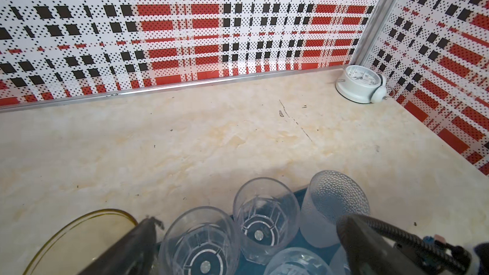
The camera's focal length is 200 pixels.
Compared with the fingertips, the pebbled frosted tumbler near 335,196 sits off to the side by 136 mm to the right.
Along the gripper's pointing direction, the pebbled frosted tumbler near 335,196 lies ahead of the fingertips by 163 mm.
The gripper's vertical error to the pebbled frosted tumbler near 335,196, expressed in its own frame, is 158 mm down.
